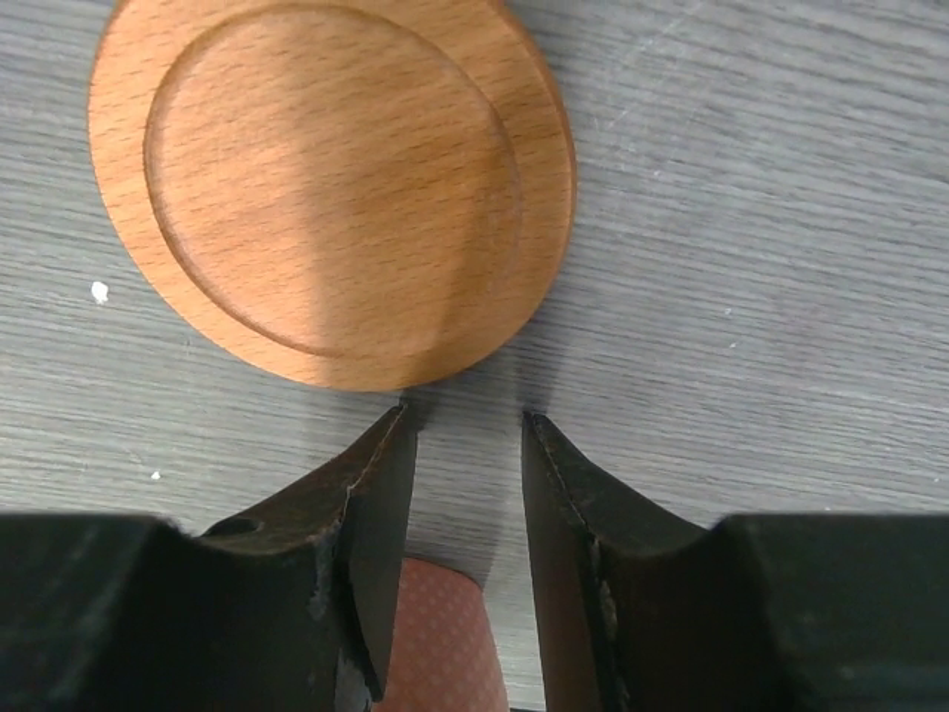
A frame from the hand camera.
forward gap from the jaw tips along the approach axis to the wooden coaster @ (337, 178) ... 11 mm
the wooden coaster @ (337, 178) side relative to gripper (left/right) ... left
